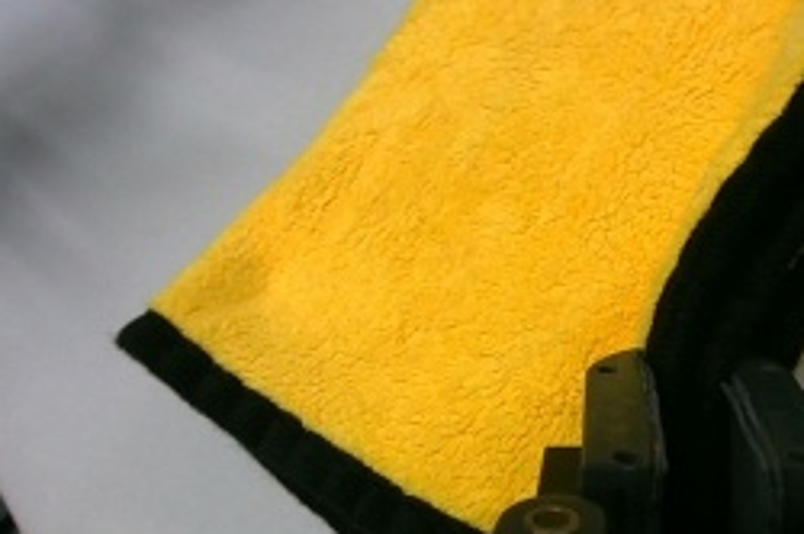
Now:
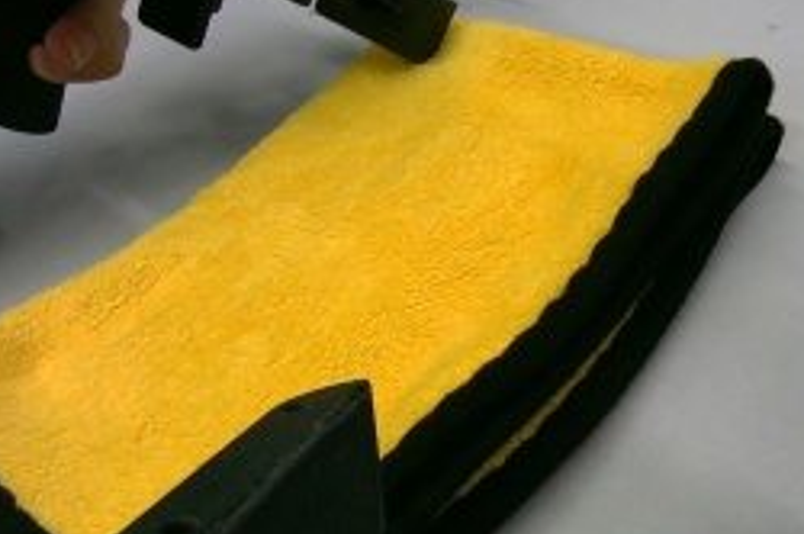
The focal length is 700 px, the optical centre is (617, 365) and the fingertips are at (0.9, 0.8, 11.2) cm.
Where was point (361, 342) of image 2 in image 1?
[630, 181]
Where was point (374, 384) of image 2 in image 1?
[661, 232]
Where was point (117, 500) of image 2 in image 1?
[405, 408]
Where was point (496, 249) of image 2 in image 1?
[766, 34]
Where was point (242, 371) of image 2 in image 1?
[495, 243]
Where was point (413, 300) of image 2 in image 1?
[678, 120]
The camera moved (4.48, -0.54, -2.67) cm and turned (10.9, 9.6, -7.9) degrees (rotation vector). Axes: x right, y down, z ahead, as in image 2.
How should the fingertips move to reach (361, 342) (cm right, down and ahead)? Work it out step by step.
In image 1: (630, 181)
Lens distortion: small
Corrected for the turn = (630, 181) rotated by (-10.9, -9.6, 7.9) degrees = (529, 313)
Disparity in x = 529 − 361 = 168 px
Pixels from centre = 529 − 617 = -88 px
Depth = (focal length × move right − pixels from centre × move ahead) ÷ disparity = (700 × 4.48 − (-88) × (-2.67)) ÷ 168 = (3136 − 234.96) ÷ 168 = 2901.04 ÷ 168 = 17.3 cm
Right of the camera = (x − centre x) × depth ÷ focal length = (361 − 617) × 17.3 ÷ 700 = -6.3 cm
Down from the camera = (y − centre y) × depth ÷ focal length = (342 − 365) × 17.3 ÷ 700 = -0.6 cm
Offset = (right, down, depth) − fingertips = (-6.3, -0.6, 17.3) − (0.9, 0.8, 11.2) = (-7.2, -1.4, 6.1) cm
Between the fingers? no
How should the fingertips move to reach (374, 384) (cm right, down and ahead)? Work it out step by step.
In image 1: (661, 232)
Lens distortion: small
Corrected for the turn = (661, 232) rotated by (-10.9, -9.6, 7.9) degrees = (552, 366)
Disparity in x = 552 − 374 = 178 px
Pixels from centre = 552 − 617 = -65 px
Depth = (focal length × move right − pixels from centre × move ahead) ÷ disparity = (700 × 4.48 − (-65) × (-2.67)) ÷ 178 = (3136 − 173.55) ÷ 178 = 2962.45 ÷ 178 = 16.6 cm
Right of the camera = (x − centre x) × depth ÷ focal length = (374 − 617) × 16.6 ÷ 700 = -5.8 cm
Down from the camera = (y − centre y) × depth ÷ focal length = (384 − 365) × 16.6 ÷ 700 = 0.5 cm
Offset = (right, down, depth) − fingertips = (-5.8, 0.5, 16.6) − (0.9, 0.8, 11.2) = (-6.7, -0.3, 5.4) cm
Between the fingers? no
